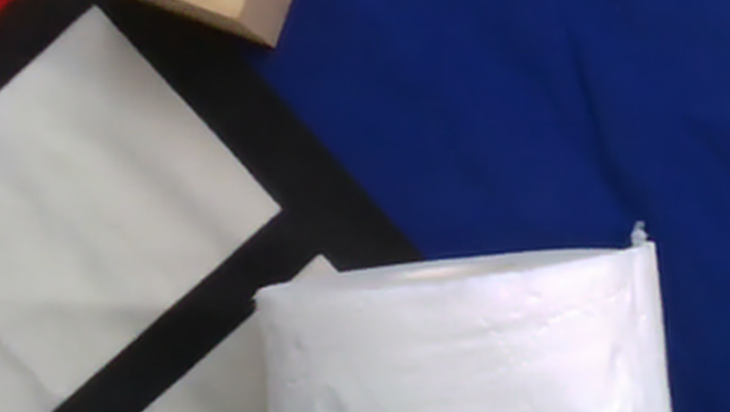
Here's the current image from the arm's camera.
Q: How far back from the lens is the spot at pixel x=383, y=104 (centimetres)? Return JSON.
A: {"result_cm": 34.8}
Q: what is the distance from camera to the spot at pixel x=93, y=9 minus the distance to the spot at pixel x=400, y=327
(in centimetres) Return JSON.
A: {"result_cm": 13.5}
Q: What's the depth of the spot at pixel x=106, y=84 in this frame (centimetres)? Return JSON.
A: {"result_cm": 35.5}
